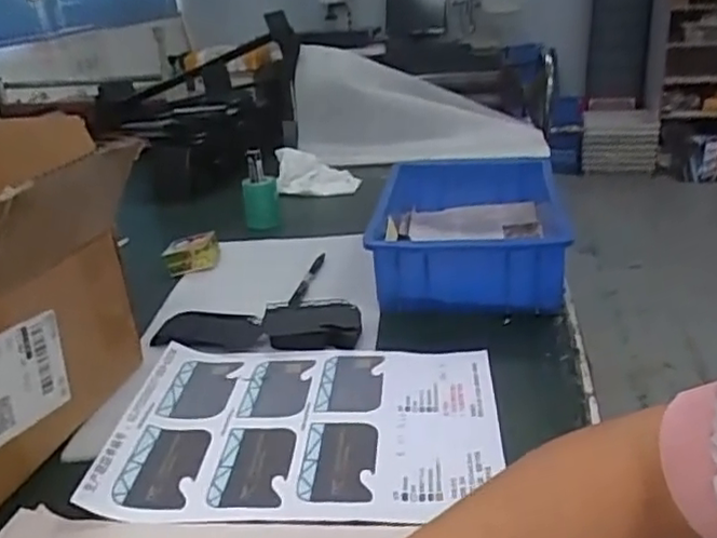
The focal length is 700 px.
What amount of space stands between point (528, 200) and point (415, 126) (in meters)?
0.470

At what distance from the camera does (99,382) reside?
60.2 centimetres

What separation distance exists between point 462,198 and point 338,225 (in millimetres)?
236

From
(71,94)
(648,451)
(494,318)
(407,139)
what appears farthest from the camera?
(71,94)

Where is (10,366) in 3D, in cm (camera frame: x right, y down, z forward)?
(-24.5, 6.9, 50.3)

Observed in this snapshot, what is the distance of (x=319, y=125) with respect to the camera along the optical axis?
1.281m

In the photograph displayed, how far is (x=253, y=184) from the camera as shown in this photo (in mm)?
959

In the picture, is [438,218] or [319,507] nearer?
[319,507]

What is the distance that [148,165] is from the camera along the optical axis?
109.4 centimetres

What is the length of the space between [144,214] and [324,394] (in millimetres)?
575

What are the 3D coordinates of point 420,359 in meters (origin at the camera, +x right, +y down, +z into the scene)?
(0.056, 0.081, 0.625)

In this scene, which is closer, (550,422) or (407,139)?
(550,422)

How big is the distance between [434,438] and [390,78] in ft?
3.131

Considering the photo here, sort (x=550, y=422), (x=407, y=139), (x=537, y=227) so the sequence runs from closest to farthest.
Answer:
(x=550, y=422), (x=537, y=227), (x=407, y=139)

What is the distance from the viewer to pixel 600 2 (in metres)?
2.340

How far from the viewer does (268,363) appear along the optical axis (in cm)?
63.1

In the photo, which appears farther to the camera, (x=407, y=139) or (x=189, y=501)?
(x=407, y=139)

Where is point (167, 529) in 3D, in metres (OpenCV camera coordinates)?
(-0.125, 0.171, 0.463)

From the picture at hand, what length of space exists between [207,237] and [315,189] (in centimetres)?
30.0

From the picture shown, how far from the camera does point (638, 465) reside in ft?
1.138

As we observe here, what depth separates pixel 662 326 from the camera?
6.499 feet

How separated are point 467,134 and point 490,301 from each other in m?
0.709

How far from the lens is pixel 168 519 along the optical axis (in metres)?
0.473
